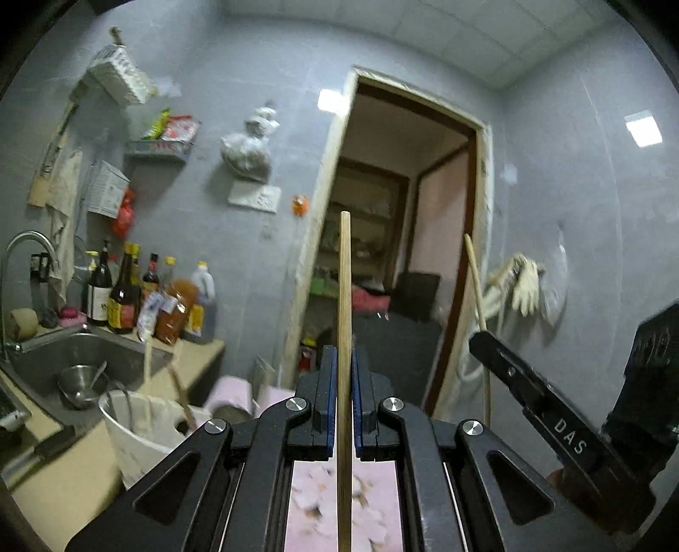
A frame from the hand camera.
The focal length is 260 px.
Between the pink flowered table located at (369,510) and the wooden chopstick located at (345,297), what's closest to the camera? Going with the wooden chopstick.
Of point (545,318) and point (451,402), which one is farther from the camera? Point (451,402) is further away.
From where this photo was taken, how far away is point (498,94)? That's 101.4cm.
closest to cam between point (371,105) and point (350,142)? Point (371,105), I think.
How far do you reckon the pink flowered table located at (369,510) is from the wooden chopstick located at (345,297)? It comes to 30.4cm.
